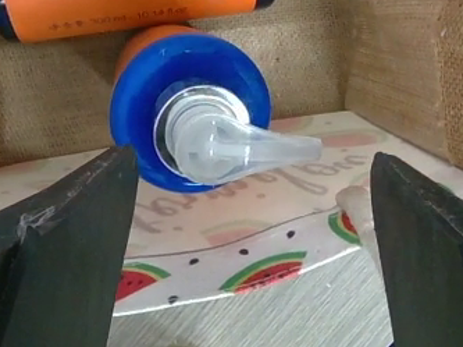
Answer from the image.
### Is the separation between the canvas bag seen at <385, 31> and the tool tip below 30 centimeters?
Yes

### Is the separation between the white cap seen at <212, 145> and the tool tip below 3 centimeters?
Yes

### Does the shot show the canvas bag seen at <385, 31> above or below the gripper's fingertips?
Above

